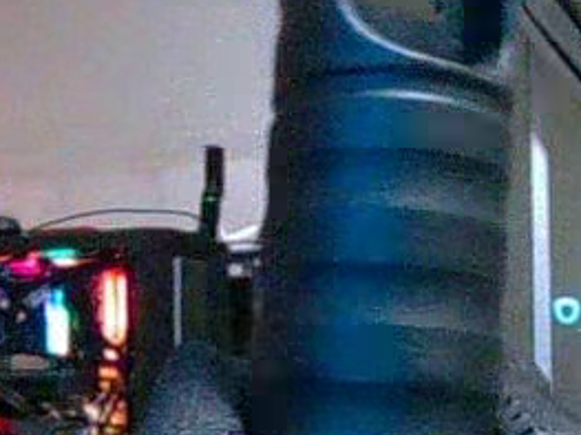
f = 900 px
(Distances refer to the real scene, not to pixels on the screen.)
[request] dist the point at column 184, row 425 to the point at column 288, row 140?
[reply] That's roughly 2.7 cm.
[request] Depth estimate for the point at column 478, row 361, please.
[reply] I'd say 7.6 cm.
[request] what is distance of the point at column 288, row 140 to the camera
[reply] Roughly 8.2 cm from the viewpoint.
[request] How far is the point at column 447, row 427 to the point at column 149, row 332?
[reply] The distance is about 101.0 cm.
[request] Estimate how far from the lens the point at column 301, row 255 is.
[reply] The point at column 301, row 255 sits about 7.8 cm away.
[request] What distance separates the point at column 392, row 363 from the camera?
[reply] It's about 7.4 cm away.
[request] For this image, is the camera closer to the point at column 184, row 425 or not, when compared with the point at column 149, row 332? Reply YES or NO.
[reply] YES.
[request] Work out how far the point at column 447, row 427 is from the camera's viewpoint.
[reply] 7.4 cm from the camera.
